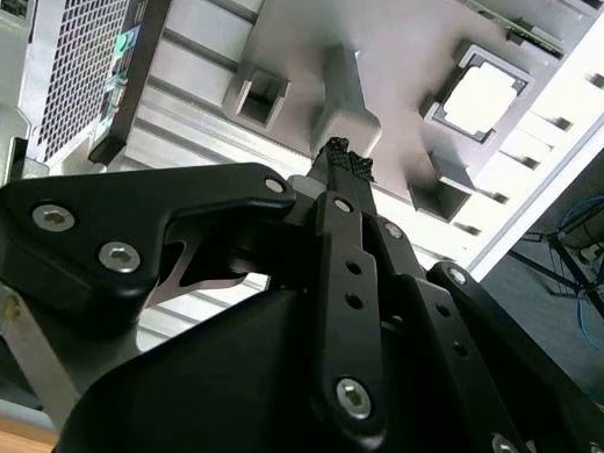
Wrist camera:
Q1. Which object lies further away from the lens, the point at <417, 238> or the point at <568, 301>? Tell me briefly.
A1. The point at <568, 301>.

Q2. Need the camera-distance difference: the point at <193, 258> minus the point at <214, 339>. Report lengths in meters. Tell me briefly.
A2. Roughly 0.034 meters farther from the camera.

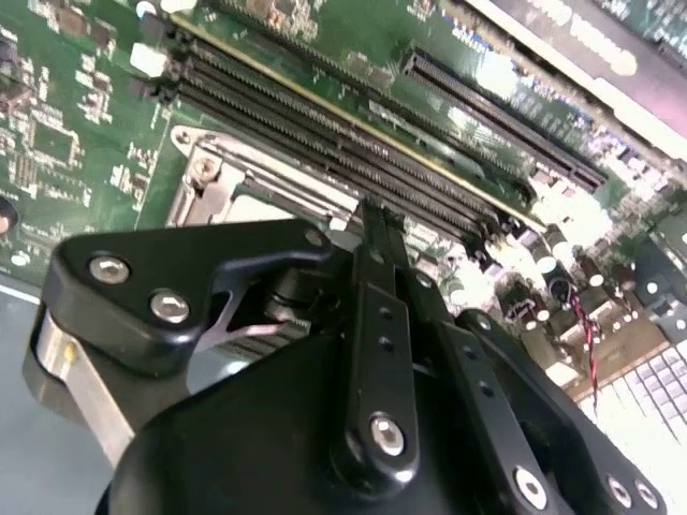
Q3. Which object lies further away from the lens, the point at <607, 235> or the point at <597, 74>? Tell me briefly.
A3. The point at <607, 235>.

Q4. Need the camera-distance difference: the point at <44, 233> minus the point at <292, 167>. Report lengths in meters. Tell me briefly.
A4. Roughly 0.028 meters farther from the camera.

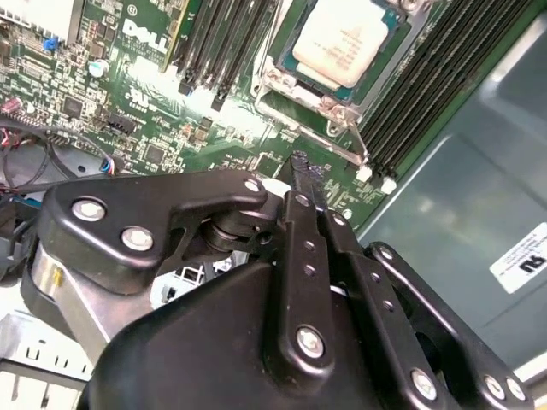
Q5. Which object lies further away from the lens, the point at <527, 243> or the point at <467, 114>? Tell me briefly.
A5. The point at <467, 114>.

Q6. Need the camera-distance difference: the point at <12, 119> minus the point at <353, 303>. Report lengths in meters. Tell me briefly.
A6. Roughly 0.133 meters farther from the camera.

